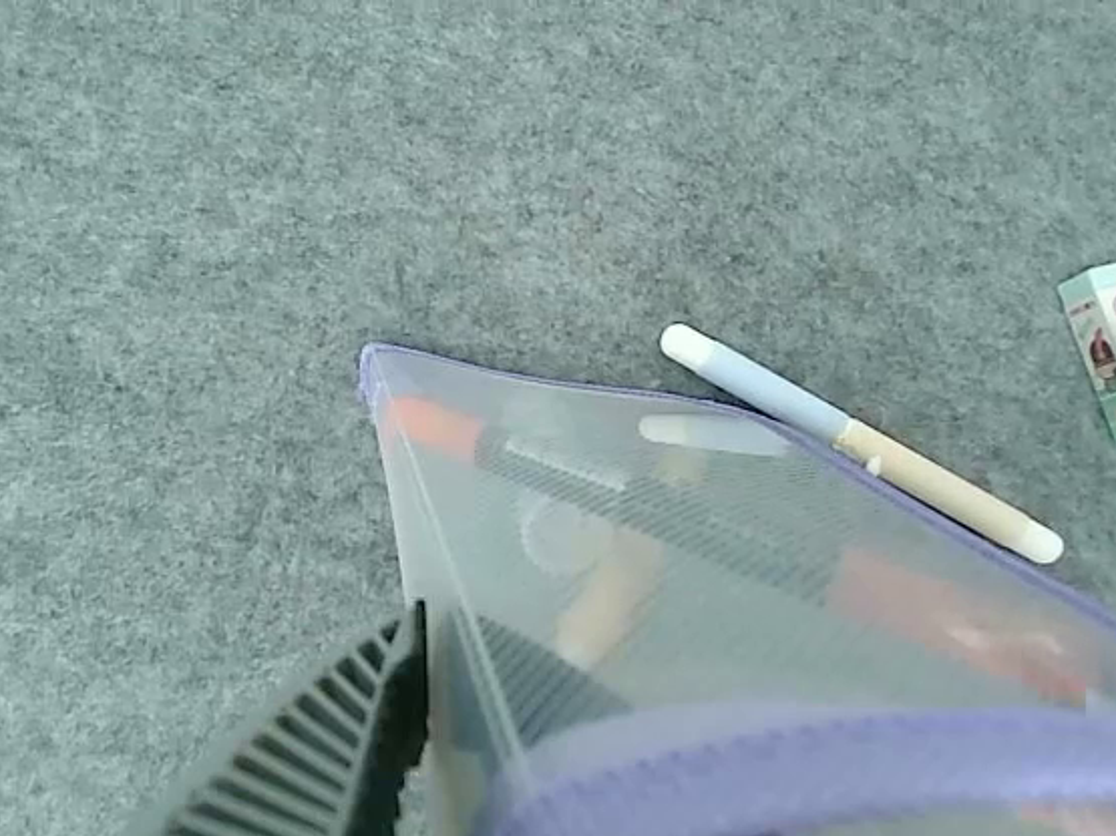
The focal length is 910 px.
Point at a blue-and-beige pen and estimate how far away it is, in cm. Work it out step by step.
Location: (861, 445)
Opposite edges: (662, 332), (1060, 556)
Size in the image = sqrt((1060 - 662)**2 + (556 - 332)**2) = 457 px
True size ~ 14.1 cm
Depth = focal length * true size / size in the image = 910 * 14.1 / 457 = 28.1 cm
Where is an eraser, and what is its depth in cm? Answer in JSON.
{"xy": [1110, 346], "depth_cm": 29.6}
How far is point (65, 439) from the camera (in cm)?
26.3
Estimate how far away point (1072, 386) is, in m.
0.305
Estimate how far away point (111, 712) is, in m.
0.252
